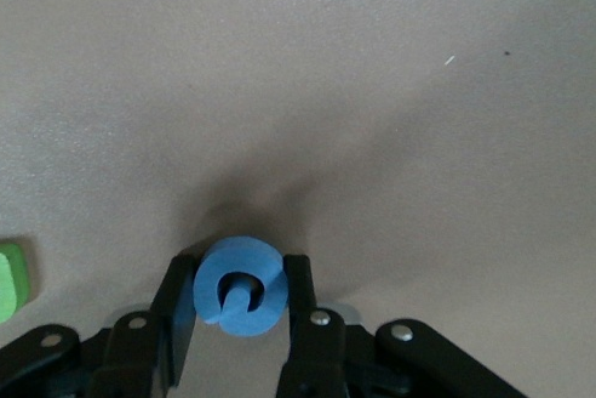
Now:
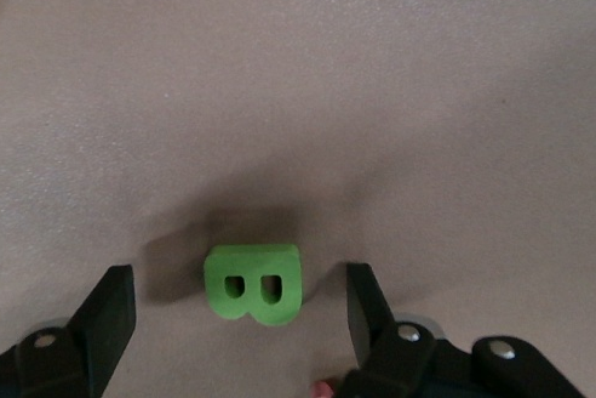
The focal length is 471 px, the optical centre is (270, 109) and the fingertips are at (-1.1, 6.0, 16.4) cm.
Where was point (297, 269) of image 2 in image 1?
[6, 269]
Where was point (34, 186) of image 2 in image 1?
out of view
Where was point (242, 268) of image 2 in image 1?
out of view
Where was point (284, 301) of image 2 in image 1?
[0, 300]
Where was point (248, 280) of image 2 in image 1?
out of view
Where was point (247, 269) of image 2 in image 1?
out of view
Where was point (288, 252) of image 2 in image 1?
out of view
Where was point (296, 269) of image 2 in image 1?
[5, 269]
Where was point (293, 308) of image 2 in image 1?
[12, 306]
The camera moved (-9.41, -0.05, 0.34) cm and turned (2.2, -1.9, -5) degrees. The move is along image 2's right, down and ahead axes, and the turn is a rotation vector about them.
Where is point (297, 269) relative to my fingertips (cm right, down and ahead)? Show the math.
Same point in image 1: (6, 269)
Lens distortion: small
With the camera's turn undone = (6, 269) rotated by (-2.2, 1.9, 5) degrees = (9, 263)
Parallax in x = 9 − 297 = -288 px
Pixels from centre = 9 − 270 = -261 px
Depth = (focal length × move right − pixels from centre × move ahead) ÷ parallax = (471 × (-9.41) − (-261) × 0.34) ÷ (-288) = (-4432.11 − (-88.74)) ÷ (-288) = -4343.37 ÷ (-288) = 15.1 cm
Right of the camera = (x − centre x) × depth ÷ focal length = (297 − 270) × 15.1 ÷ 471 = 0.9 cm
Down from the camera = (y − centre y) × depth ÷ focal length = (269 − 109) × 15.1 ÷ 471 = 5.1 cm
From the fingertips = (right, down, depth) − fingertips = (0.9, 5.1, 15.1) − (-1.1, 6.0, 16.4) = (2.0, -0.9, -1.3) cm
Between the fingers? yes
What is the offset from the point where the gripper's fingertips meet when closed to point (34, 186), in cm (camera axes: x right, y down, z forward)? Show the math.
Same point in image 1: out of view, so can't triangulate
Depth ≈ 16.1 cm
Right of the camera = (x − centre x) × depth ÷ focal length = (34 − 270) × 16.1 ÷ 471 = -8.1 cm
Down from the camera = (y − centre y) × depth ÷ focal length = (186 − 109) × 16.1 ÷ 471 = 2.6 cm
From the fingertips = (right, down, depth) − fingertips = (-8.1, 2.6, 16.1) − (-1.1, 6.0, 16.4) = (-7.0, -3.4, -0.3) cm
Between the fingers? no
